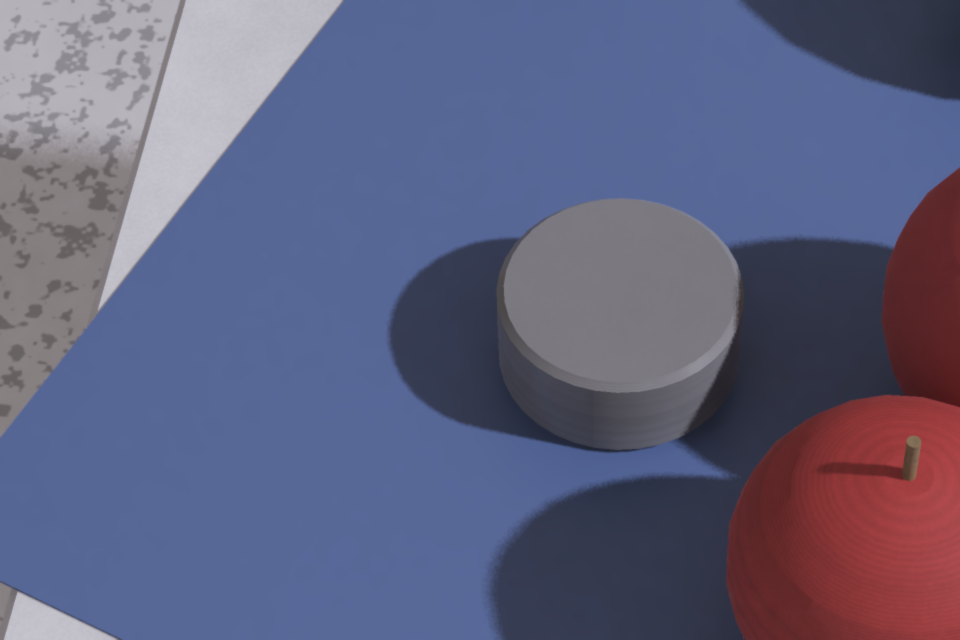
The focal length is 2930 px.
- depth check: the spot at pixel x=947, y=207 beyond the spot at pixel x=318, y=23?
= No
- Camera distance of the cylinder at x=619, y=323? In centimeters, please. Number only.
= 58.0
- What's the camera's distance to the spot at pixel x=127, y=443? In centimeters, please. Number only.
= 59.3
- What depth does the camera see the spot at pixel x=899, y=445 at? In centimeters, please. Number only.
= 51.8
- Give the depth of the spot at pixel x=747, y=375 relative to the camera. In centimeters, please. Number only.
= 59.9
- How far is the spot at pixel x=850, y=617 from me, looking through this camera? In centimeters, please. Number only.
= 50.9
